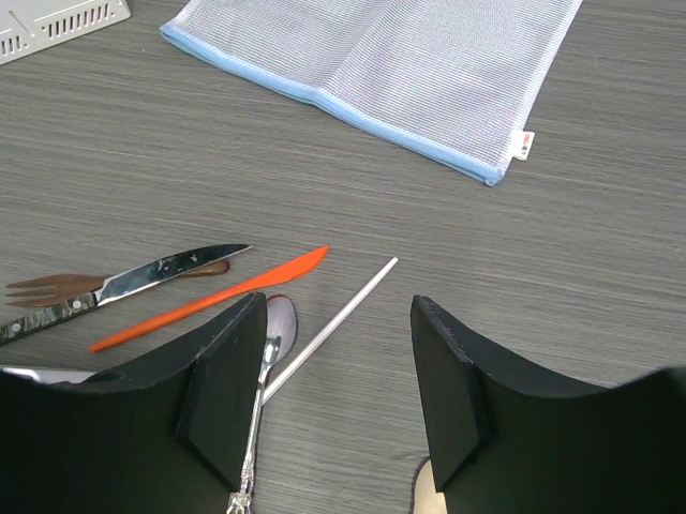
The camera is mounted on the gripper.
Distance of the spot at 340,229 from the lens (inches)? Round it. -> 13in
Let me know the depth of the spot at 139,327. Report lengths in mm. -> 303mm
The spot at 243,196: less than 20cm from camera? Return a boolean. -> false
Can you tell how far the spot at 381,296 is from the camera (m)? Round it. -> 0.31m
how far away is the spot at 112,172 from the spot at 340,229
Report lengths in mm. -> 195mm
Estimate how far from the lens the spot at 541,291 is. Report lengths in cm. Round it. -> 31cm
